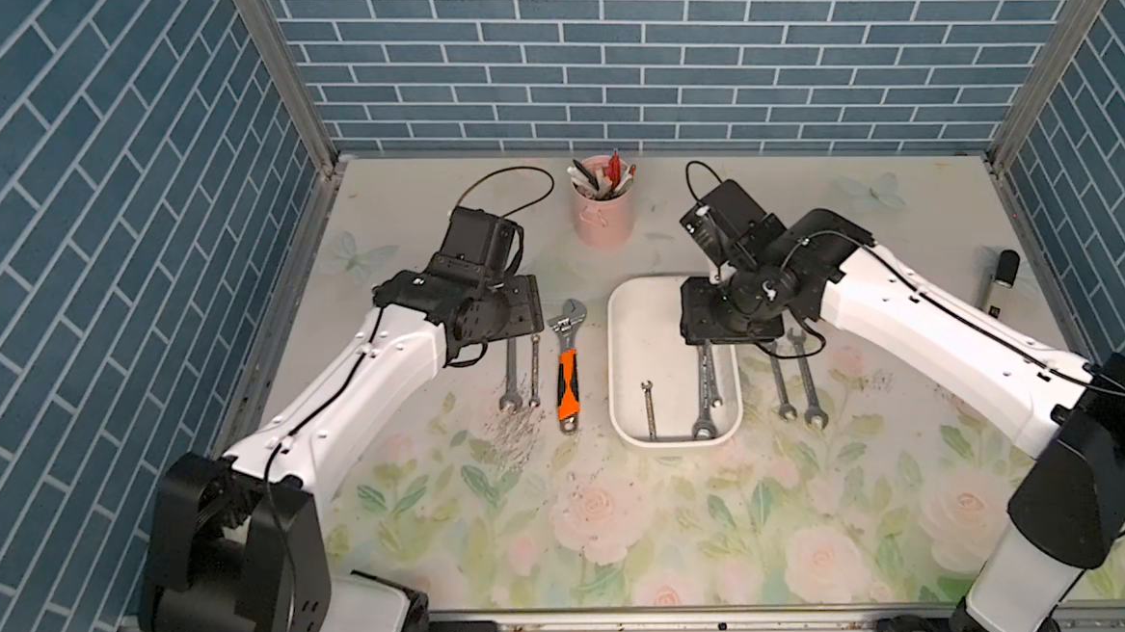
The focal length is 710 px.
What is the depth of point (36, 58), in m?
0.670
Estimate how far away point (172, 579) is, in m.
0.425
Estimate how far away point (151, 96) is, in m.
0.824
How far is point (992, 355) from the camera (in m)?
0.493
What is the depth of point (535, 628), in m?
0.783
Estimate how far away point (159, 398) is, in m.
0.835
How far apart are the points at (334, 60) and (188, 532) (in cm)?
83.8
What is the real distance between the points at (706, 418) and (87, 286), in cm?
70.9
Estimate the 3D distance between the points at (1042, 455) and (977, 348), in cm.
8.0
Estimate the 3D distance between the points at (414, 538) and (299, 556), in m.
0.455
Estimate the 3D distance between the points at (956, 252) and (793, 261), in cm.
67.7
